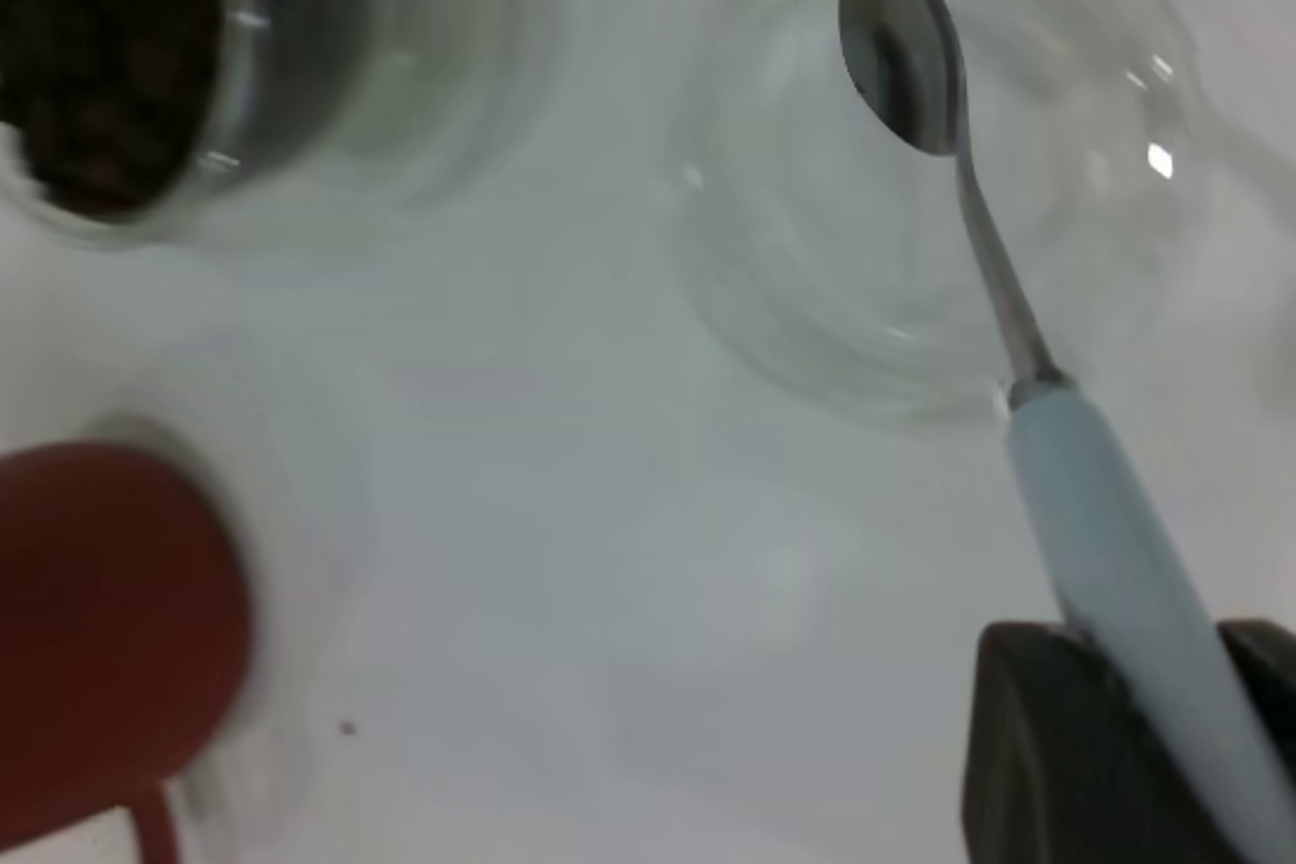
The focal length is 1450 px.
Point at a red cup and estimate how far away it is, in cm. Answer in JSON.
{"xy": [29, 626], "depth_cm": 31.6}
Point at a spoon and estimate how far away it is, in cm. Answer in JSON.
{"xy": [1232, 753], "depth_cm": 11.5}
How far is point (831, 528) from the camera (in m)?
0.266
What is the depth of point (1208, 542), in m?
0.227
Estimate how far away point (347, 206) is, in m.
0.323
